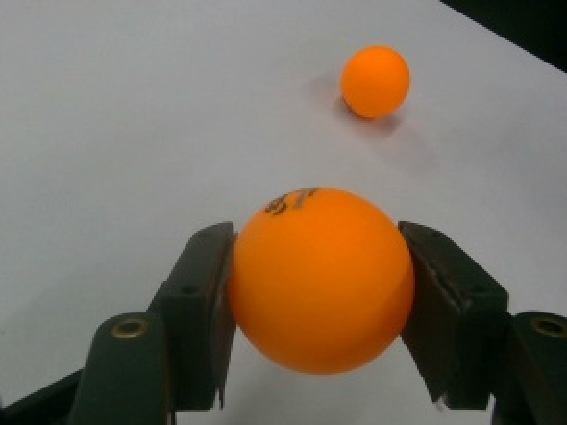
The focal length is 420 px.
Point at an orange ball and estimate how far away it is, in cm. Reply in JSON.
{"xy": [321, 275], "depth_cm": 6.6}
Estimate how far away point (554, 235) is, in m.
0.235
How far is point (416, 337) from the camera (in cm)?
8.0
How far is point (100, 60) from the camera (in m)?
0.232
